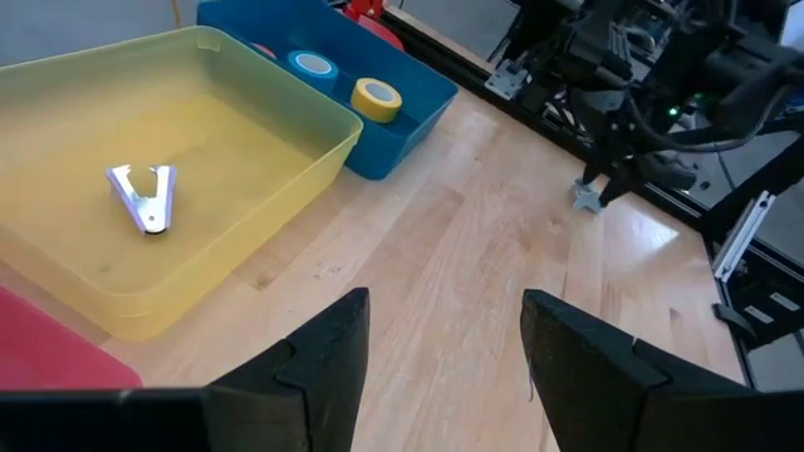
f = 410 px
how much further does the gripper need to advance to be level with the yellow tape at (x=374, y=97) -> ~424 mm
If the hand keeps moving straight where it points, how far until the fingertips are level with the yellow bin at (x=339, y=126)? -> ~300 mm
Q: lateral offset of the yellow bin at (x=339, y=126) from the end effector's fingertips. -> left: 74 mm
In the gripper's own frame, what's the up/down move from the current aim to the yellow tape at (x=374, y=97)? -> up: 39 mm
Left or right of the claw is the silver stapler remover at (x=152, y=214)? -> left
